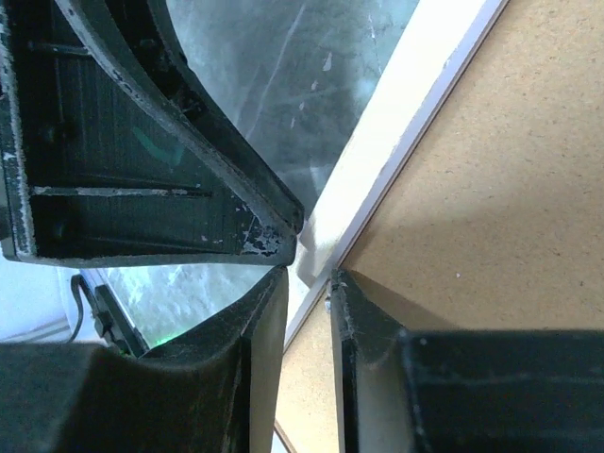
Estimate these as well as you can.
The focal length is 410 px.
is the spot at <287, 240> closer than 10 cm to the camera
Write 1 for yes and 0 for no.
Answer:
0
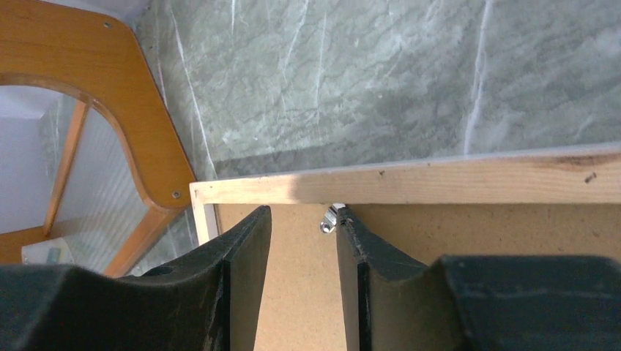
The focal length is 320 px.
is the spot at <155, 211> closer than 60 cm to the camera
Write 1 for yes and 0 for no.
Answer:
1
